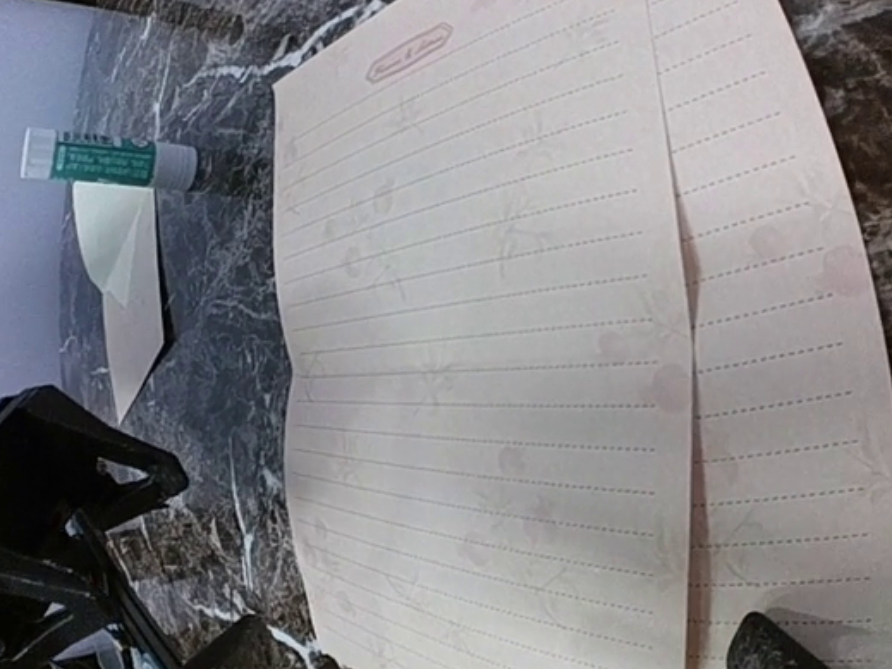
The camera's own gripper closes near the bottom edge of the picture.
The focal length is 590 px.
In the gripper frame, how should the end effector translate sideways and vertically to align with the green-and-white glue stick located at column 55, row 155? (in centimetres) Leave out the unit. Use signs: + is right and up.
[-19.9, 8.0]

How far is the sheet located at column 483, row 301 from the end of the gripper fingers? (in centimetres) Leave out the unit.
7.5

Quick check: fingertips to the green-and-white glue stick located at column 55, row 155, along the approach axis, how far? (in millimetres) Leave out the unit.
156

